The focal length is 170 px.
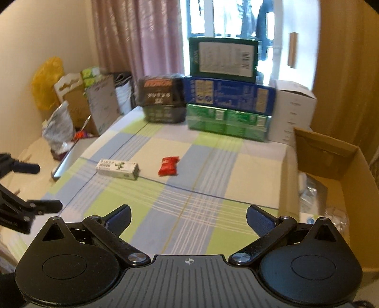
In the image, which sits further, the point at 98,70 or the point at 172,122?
the point at 98,70

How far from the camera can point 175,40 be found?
127.0 cm

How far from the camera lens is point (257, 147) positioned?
52.8 cm

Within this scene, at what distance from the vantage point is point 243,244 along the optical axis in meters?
0.31

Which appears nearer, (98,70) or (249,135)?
(249,135)

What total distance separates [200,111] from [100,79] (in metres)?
1.07

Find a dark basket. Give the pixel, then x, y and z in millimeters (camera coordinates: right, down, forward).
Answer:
(163, 102), at (-87, -214, 585)

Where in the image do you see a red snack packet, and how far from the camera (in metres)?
(168, 166), 0.455 metres

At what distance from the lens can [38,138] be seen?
49.32 inches

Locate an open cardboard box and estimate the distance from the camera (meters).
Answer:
[332,166], 0.371 meters

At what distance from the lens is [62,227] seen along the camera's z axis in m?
0.07

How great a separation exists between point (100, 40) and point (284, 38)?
1777mm

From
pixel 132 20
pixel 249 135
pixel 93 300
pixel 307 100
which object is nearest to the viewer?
pixel 93 300

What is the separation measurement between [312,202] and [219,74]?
1.340 ft

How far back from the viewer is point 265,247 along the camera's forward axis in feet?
0.20

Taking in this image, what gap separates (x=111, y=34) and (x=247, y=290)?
6.855 ft

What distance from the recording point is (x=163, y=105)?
590 mm

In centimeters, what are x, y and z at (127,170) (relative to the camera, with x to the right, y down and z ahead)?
(-15.8, 1.5, 44.3)

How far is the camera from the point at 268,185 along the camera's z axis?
0.41 metres

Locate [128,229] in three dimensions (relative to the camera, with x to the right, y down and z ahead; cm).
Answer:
(-12.6, 13.7, 34.1)
